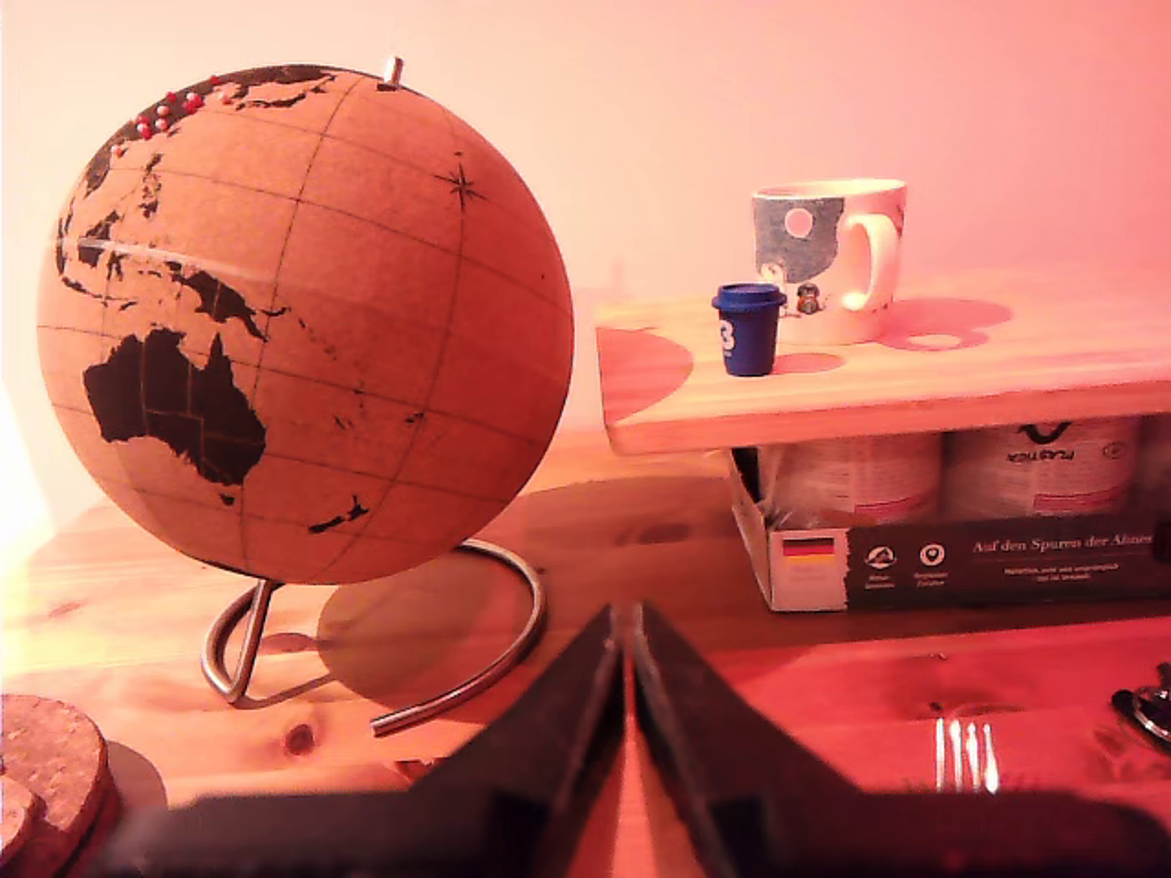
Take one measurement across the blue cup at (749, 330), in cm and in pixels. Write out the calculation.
True size: about 5.0 cm
Edges: (749, 284), (749, 375)
Size in pixels = 375 - 284 = 91 px
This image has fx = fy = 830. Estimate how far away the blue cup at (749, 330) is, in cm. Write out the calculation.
Distance from the camera = focal length * true size / size in pixels = 830 * 5.0 / 91 = 45.6 cm
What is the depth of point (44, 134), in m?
0.698
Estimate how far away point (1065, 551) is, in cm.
43.8
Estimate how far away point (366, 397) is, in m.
0.360
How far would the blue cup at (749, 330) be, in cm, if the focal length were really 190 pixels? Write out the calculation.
Distance from the camera = focal length * true size / size in pixels = 190 * 5.0 / 91 = 10.4 cm
